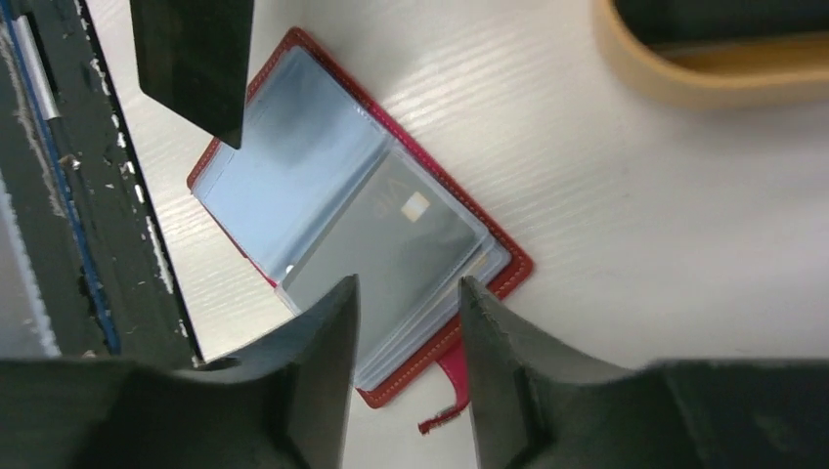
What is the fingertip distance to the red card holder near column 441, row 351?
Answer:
approx. 5.2 cm
